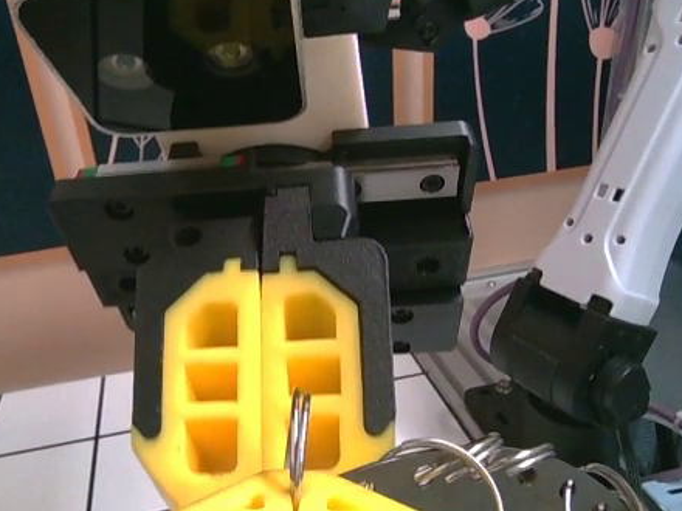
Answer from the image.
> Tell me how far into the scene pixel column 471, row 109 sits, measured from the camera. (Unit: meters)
0.674 m
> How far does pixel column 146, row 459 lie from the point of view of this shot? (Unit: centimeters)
10.9 cm
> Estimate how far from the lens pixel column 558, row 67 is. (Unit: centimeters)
68.3 cm
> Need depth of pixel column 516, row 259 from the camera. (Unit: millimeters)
767 mm
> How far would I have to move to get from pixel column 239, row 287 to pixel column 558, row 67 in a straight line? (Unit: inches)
25.5 in
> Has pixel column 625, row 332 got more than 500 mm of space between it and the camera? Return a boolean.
False
